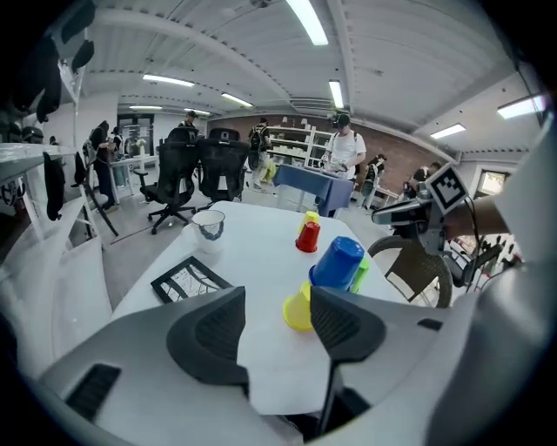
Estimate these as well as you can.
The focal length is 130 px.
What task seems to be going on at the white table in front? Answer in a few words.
Handling colourful cups with a gripper
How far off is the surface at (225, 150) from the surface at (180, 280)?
About 125.7 cm
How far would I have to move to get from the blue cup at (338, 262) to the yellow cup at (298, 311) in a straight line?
About 10.6 cm
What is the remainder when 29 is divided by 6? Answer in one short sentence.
The remainder is 5.
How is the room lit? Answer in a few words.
Brightly, by ceiling strip lights
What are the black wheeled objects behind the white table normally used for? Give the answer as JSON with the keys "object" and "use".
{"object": "office chair", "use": "sitting on, usually at a desk"}
